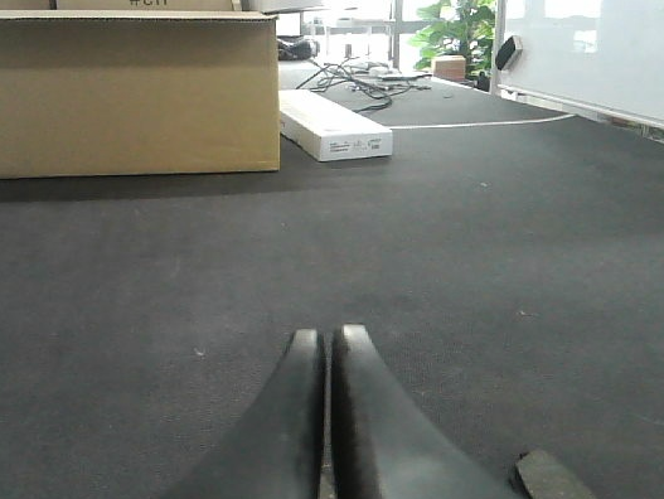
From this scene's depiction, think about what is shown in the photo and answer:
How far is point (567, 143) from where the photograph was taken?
1.216 meters

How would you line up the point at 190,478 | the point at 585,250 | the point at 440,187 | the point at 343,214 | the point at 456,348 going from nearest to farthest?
the point at 190,478
the point at 456,348
the point at 585,250
the point at 343,214
the point at 440,187

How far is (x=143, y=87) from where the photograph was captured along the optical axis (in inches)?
36.08

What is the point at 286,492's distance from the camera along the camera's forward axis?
7.3cm

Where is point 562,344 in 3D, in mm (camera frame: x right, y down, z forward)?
(183, 75, 505)

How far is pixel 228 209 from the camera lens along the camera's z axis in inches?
32.42

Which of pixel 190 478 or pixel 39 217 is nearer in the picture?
pixel 190 478

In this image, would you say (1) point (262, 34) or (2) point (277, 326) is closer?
(2) point (277, 326)

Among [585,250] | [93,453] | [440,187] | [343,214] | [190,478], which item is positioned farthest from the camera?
[440,187]

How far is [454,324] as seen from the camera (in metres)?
0.534

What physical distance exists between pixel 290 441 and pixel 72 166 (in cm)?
95.8

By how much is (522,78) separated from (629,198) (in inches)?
39.14

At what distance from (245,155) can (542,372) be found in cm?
64.0

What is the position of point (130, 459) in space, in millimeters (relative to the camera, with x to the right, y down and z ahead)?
(-120, 124, 381)

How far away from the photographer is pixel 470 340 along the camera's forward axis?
20.04 inches

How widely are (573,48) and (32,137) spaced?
1248 millimetres

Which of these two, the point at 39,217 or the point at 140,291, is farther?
the point at 39,217

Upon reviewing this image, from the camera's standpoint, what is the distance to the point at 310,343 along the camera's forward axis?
117mm

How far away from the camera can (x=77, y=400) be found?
0.435 m

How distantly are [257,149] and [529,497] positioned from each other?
73.9 cm

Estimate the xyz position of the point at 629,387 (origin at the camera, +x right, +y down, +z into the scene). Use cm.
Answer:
(20.9, 9.6, 45.0)

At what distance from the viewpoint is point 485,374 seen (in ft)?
1.522

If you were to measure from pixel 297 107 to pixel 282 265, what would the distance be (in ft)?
2.353
